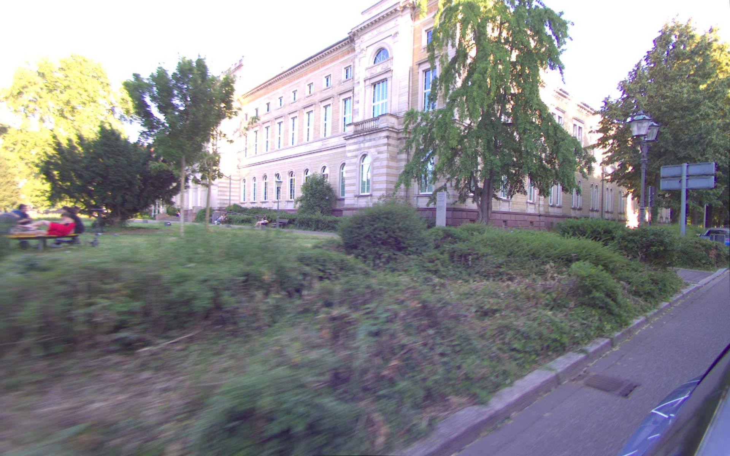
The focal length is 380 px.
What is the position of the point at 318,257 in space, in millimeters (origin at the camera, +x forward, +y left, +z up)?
(6359, 712, -554)

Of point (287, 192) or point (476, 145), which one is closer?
point (476, 145)

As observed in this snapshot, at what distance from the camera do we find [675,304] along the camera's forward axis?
7.11 meters

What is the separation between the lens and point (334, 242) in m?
8.18

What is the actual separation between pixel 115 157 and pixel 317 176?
1858 cm

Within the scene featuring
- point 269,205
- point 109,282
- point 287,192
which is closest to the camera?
point 109,282

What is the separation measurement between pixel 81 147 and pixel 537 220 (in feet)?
117

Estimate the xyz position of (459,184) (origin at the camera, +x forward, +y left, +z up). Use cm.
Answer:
(2321, -614, 233)

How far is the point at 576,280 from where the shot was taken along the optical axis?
17.3ft

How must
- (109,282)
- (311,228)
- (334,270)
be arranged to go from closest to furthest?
(109,282) < (334,270) < (311,228)

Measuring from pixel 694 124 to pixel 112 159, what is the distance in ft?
103

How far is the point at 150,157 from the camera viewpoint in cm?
2178

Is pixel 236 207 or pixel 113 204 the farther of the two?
pixel 236 207

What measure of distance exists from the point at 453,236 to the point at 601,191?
50330 mm

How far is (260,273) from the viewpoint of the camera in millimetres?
4379

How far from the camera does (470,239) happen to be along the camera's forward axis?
9.77m

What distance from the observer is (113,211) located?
877 inches

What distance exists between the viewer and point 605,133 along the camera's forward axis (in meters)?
25.3

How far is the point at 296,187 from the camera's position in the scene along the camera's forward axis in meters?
43.4

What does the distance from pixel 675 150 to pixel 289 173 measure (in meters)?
35.4

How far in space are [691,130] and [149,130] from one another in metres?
28.2

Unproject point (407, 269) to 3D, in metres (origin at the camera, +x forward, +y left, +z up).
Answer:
(7.49, -0.93, -0.87)

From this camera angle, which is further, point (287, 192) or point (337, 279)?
point (287, 192)
